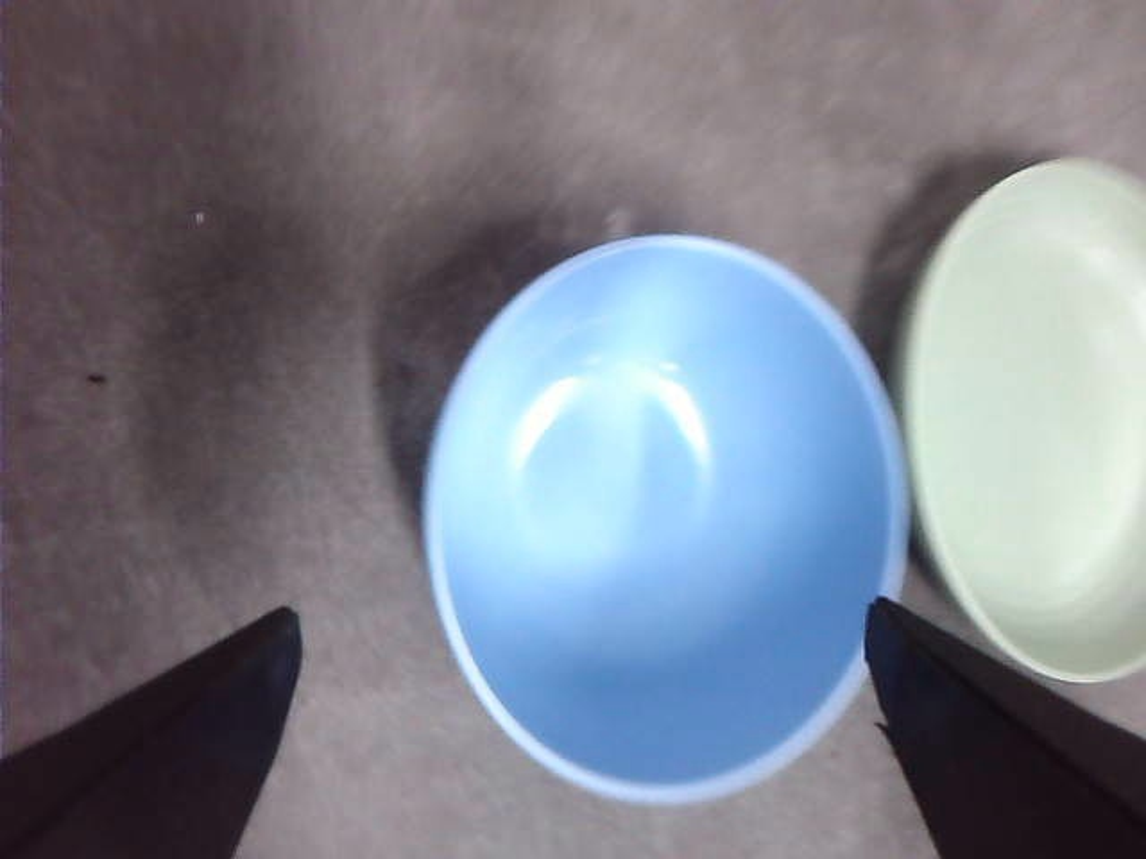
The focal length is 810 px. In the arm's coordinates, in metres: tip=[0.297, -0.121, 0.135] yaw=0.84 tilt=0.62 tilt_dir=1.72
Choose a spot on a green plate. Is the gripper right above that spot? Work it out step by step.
Green plate: pixel (1025, 349)
Spot straight below the gripper: (419, 577)
Error right in the picture ≈ 0.242 m
Error up in the picture ≈ 0.082 m
Picture right, in the arm's axes = (cos(yaw), sin(yaw)) = (cos(0.84), sin(0.84)) = (0.667, 0.745)
Picture up, in the arm's axes = (-sin(yaw), cos(yaw)) = (-0.745, 0.667)
Move = error right × picture right + error up × picture up = 0.242 × (0.667, 0.745) + 0.082 × (-0.745, 0.667) = (0.100, 0.235) m
New position = tip + move = (0.297, -0.121) + (0.100, 0.235) = (0.397, 0.114) m
Length of the move = √(0.100² + 0.235²) = 0.255 m
Lined up (within 0.02 m)? 0.255 ≥ 0.02, so no
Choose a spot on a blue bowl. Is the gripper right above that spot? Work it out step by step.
Blue bowl: pixel (667, 510)
Spot straight below the gripper: (419, 577)
Error right in the picture ≈ 0.079 m
Error up in the picture ≈ 0.018 m
Picture right, in the arm's axes = (cos(yaw), sin(yaw)) = (cos(0.84), sin(0.84)) = (0.667, 0.745)
Picture up, in the arm's axes = (-sin(yaw), cos(yaw)) = (-0.745, 0.667)
Move = error right × picture right + error up × picture up = 0.079 × (0.667, 0.745) + 0.018 × (-0.745, 0.667) = (0.039, 0.071) m
New position = tip + move = (0.297, -0.121) + (0.039, 0.071) = (0.336, -0.050) m
Length of the move = √(0.039² + 0.071²) = 0.081 m
Lined up (within 0.02 m)? 0.081 ≥ 0.02, so no
